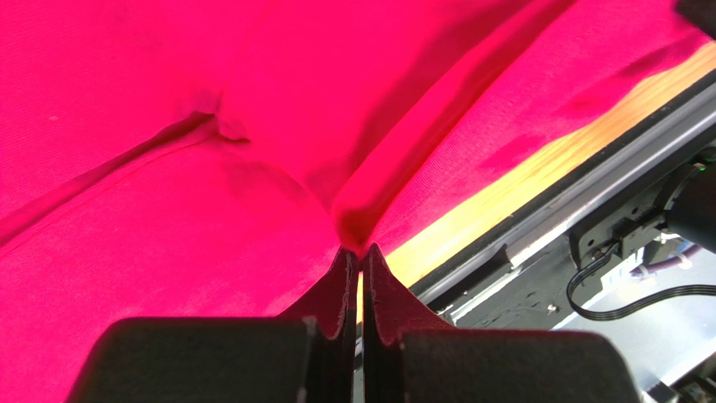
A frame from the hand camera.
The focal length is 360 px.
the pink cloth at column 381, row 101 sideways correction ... 0.007m right
